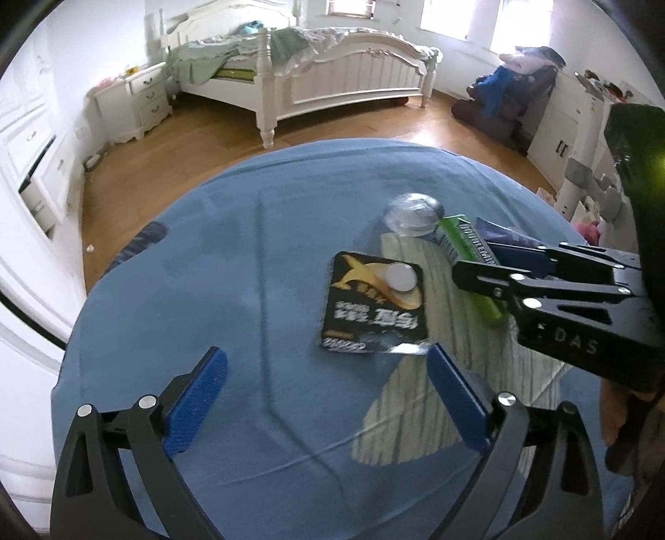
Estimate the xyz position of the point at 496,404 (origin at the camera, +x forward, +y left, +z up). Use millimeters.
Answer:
(63, -55, -42)

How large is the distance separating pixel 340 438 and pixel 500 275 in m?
0.115

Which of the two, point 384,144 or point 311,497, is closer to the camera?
point 311,497

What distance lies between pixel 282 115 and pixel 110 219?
3.664ft

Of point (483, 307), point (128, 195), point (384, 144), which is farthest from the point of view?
point (128, 195)

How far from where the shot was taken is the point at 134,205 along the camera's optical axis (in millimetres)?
1036

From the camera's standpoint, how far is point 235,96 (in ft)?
4.038

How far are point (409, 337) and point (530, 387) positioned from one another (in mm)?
97

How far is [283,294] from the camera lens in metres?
0.140

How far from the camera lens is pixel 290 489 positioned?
0.085m

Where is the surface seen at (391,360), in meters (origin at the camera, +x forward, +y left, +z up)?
(0.125, -0.033, -0.043)

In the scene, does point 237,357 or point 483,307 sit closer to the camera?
point 237,357

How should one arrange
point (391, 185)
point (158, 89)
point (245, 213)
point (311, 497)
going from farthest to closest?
1. point (158, 89)
2. point (391, 185)
3. point (245, 213)
4. point (311, 497)

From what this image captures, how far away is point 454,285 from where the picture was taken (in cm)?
15.5

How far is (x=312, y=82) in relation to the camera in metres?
1.180

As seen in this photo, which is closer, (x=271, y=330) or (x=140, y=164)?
(x=271, y=330)

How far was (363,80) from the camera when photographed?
4.647 ft

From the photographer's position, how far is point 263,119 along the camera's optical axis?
1150 mm

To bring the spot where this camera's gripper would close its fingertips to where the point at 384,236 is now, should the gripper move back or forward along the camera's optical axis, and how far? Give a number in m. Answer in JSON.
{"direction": "forward", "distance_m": 0.043}

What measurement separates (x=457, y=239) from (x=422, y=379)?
10.0cm

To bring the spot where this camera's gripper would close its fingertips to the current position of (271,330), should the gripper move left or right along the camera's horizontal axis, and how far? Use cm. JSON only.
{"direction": "left", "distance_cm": 2.9}

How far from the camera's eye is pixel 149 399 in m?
0.065

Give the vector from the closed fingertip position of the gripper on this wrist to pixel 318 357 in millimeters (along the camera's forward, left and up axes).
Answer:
(-7, 4, -5)

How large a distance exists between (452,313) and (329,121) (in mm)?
1809

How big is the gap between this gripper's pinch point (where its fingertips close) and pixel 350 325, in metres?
0.016

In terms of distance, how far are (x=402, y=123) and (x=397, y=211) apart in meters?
2.011

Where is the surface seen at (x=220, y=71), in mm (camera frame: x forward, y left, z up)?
(1202, 722, 1389)
